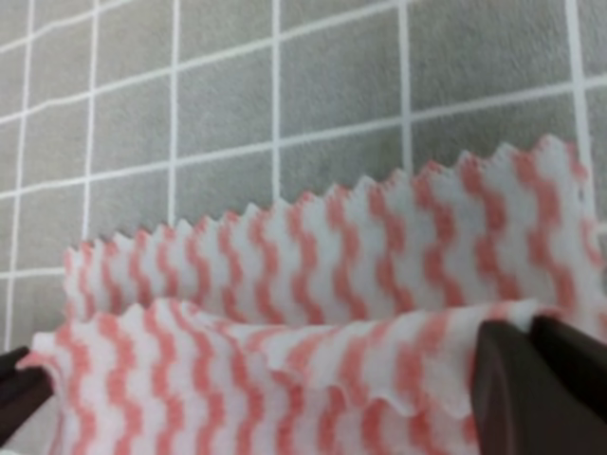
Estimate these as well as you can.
Looking through the camera, the spot at (37,68) is about 281 mm away.
The 3D distance between the spot at (366,45) and the spot at (158,95) comes to 91 mm.
The spot at (398,309) lies at roughly 171 mm from the camera.
The camera sees the spot at (158,95) at a depth of 236 mm.
Comparing the spot at (501,18) with the spot at (115,104), the nearer to the camera is the spot at (501,18).
For the spot at (366,45) versus the spot at (140,31), the deeper object is the spot at (140,31).
